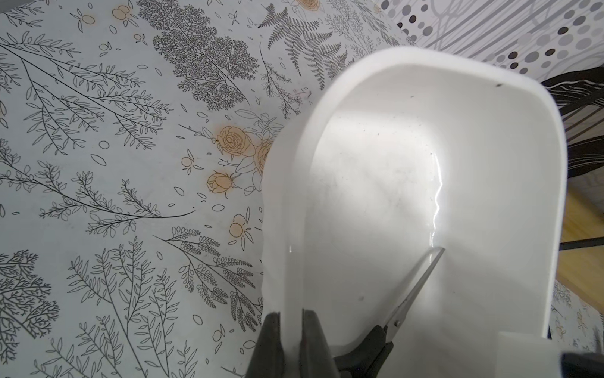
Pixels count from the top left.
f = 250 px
Q1. Compute the depth of pixel (354, 263) in camera coordinates. Tell me briefly.
A1. I'd estimate 154mm.

Q2. i need the depth for pixel (208, 262)
Tell me briefly.
A2. 172mm or so.

Q3. Give an estimate of the distance between pixel (208, 262) and pixel (210, 236). Tell me briefly.
A3. That's roughly 16mm.

Q4. Would you say pixel (75, 164) sits under 70mm away from the camera?
A4. No.

Q5. Quick one: depth of pixel (125, 105)? Tell me briefly.
A5. Maybe 177mm.

Q6. closest to cam between pixel (210, 236) and pixel (466, 63)? Tell me briefly.
A6. The nearer one is pixel (466, 63).

